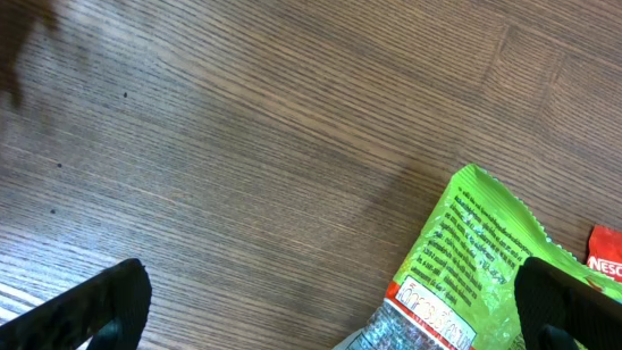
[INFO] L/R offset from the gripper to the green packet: right 2.1 in
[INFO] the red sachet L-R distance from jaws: right 6.3 in
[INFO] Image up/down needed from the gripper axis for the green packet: down
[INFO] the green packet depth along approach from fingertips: 2.0 in
